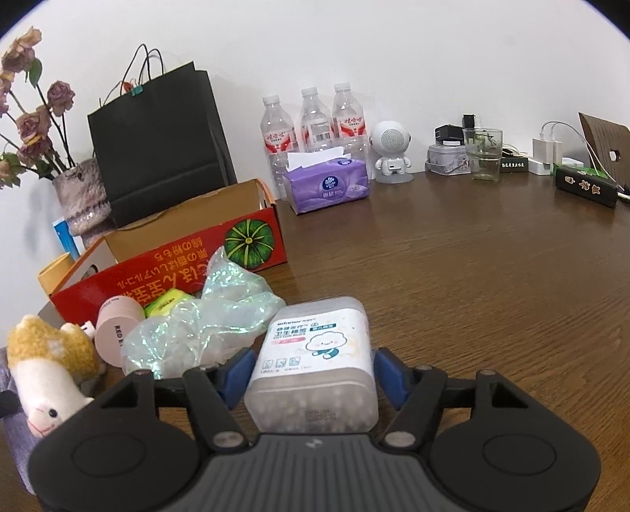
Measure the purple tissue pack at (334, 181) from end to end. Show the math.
Physical span ~ 14.4 cm
Edge pixels: (286, 193), (367, 173)
Span in the image = sqrt((367 - 286)**2 + (193 - 173)**2) = 83 px
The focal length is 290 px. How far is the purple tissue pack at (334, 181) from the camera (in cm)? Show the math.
Depth = focal length * physical span / span in the image = 290 * 14.4 / 83 = 50.3 cm
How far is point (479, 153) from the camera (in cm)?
47.6
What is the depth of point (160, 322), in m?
0.20
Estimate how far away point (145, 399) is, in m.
0.07
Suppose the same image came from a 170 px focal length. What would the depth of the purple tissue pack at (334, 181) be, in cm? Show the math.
Depth = focal length * physical span / span in the image = 170 * 14.4 / 83 = 29.5 cm
